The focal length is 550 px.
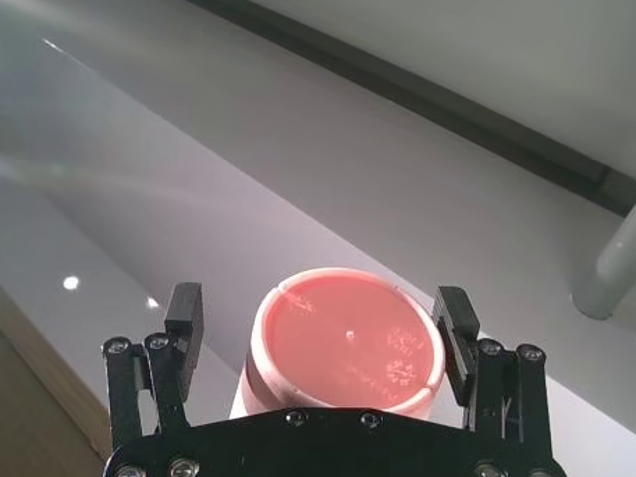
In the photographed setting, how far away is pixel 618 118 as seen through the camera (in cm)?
78.5

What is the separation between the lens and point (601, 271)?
661 millimetres

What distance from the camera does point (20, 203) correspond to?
1.484 meters

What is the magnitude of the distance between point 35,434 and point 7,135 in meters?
0.823

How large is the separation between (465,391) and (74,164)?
1239 millimetres

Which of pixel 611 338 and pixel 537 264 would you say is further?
pixel 537 264

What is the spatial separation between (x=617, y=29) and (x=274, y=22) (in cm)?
66.3

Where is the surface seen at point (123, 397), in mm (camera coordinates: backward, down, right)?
(-136, 40, -49)

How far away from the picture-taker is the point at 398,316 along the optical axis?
0.527ft

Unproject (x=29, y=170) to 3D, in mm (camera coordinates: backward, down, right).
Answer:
(-1439, -186, -785)

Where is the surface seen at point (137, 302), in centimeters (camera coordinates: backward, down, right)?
(-127.8, 15.2, -43.0)

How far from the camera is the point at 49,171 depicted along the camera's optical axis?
1350 millimetres

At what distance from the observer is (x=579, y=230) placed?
2.697 feet

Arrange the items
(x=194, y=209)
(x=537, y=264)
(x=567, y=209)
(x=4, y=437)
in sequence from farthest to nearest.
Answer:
(x=4, y=437) > (x=194, y=209) > (x=567, y=209) > (x=537, y=264)

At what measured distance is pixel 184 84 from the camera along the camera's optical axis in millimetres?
987

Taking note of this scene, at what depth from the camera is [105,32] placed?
43.50 inches

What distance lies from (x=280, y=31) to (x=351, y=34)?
7.84 inches

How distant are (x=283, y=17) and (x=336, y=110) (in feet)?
0.949

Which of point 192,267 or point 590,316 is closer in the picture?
point 590,316

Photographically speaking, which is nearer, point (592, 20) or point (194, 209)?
point (592, 20)

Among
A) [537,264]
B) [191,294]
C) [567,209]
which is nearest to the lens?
[191,294]

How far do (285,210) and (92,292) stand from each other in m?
0.722

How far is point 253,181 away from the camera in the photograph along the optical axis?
2.654ft
